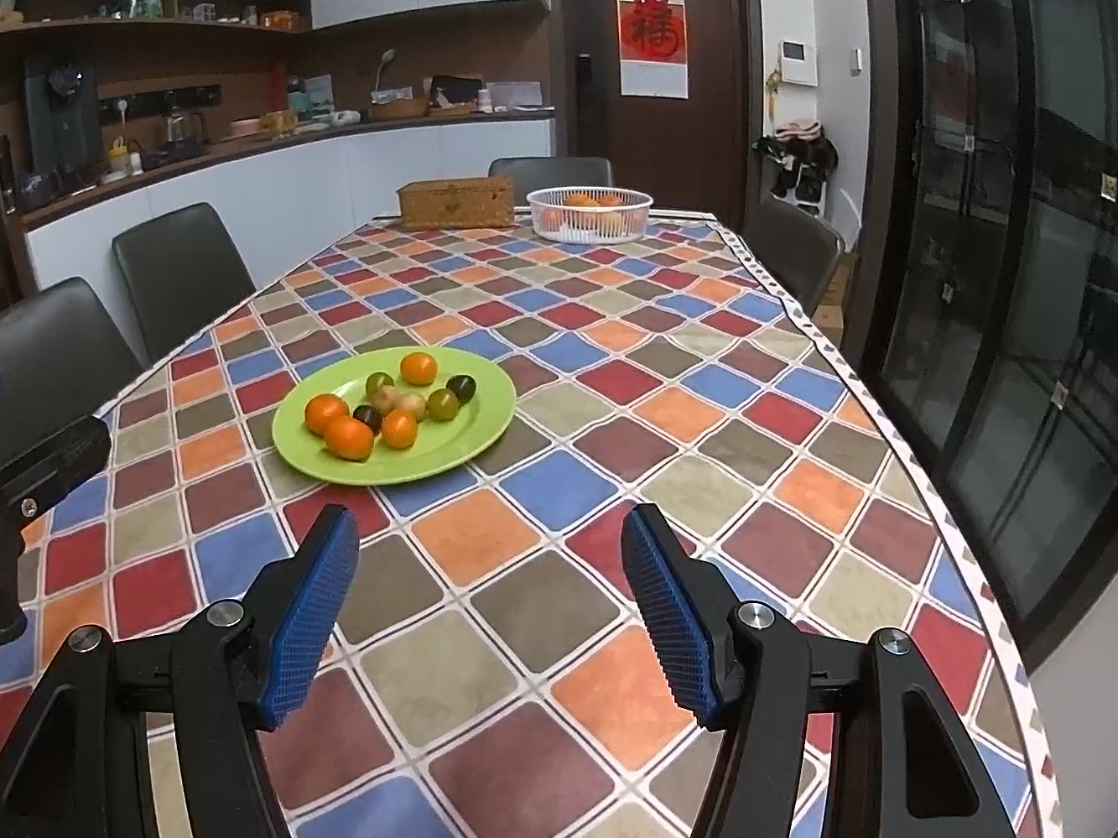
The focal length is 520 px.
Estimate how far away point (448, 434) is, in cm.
43.2
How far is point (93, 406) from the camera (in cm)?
75.9
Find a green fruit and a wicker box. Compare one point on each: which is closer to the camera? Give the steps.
Green fruit: at (442, 405), depth ≈ 44.2 cm
Wicker box: at (470, 201), depth ≈ 108.7 cm
Comparison: 44.2 < 108.7
Answer: green fruit
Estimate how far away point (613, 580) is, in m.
0.295
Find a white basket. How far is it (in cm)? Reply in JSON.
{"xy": [564, 224], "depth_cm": 95.9}
